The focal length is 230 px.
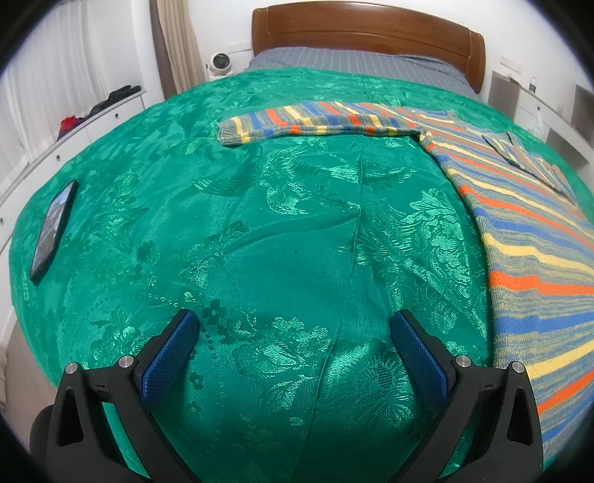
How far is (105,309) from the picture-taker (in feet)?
0.30

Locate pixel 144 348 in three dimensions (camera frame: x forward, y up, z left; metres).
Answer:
(0.066, -0.038, 0.055)

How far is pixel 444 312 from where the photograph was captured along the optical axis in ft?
0.28

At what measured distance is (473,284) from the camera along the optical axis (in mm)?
92

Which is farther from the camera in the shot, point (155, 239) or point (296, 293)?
point (155, 239)

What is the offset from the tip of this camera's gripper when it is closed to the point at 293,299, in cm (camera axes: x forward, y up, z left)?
(-3.3, 1.2, 0.0)

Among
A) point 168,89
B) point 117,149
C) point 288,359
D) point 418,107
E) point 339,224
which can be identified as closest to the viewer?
point 288,359

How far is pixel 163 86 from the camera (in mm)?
1417

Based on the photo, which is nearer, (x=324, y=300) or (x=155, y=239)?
(x=324, y=300)

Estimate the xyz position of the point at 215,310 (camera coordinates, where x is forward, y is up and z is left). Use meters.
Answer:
(0.096, -0.029, 0.035)

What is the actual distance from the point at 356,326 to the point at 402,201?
9.0cm

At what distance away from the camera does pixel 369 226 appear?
121mm

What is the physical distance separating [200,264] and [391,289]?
0.311ft

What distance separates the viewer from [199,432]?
6.3 cm

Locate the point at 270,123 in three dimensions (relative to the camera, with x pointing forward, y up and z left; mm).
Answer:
(235, 141, 27)

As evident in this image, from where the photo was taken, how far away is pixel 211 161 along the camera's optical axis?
18.6 centimetres

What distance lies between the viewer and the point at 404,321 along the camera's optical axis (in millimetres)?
80

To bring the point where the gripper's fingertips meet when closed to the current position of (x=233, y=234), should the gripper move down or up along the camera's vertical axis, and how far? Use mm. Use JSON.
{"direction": "up", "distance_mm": 42}

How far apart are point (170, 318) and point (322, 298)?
0.07 metres

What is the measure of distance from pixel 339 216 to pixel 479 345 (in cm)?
10.3

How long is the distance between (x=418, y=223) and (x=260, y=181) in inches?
4.25

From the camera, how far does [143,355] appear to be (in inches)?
2.46

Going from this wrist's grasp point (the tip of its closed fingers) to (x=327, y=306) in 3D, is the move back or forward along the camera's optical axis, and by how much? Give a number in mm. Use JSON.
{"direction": "back", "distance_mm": 36}

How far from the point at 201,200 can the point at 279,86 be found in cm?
46.0

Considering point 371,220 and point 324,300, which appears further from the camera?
point 371,220

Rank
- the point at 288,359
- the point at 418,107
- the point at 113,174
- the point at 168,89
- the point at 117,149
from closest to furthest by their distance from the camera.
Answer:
the point at 288,359 → the point at 113,174 → the point at 117,149 → the point at 418,107 → the point at 168,89

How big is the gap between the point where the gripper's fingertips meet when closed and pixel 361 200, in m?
0.08
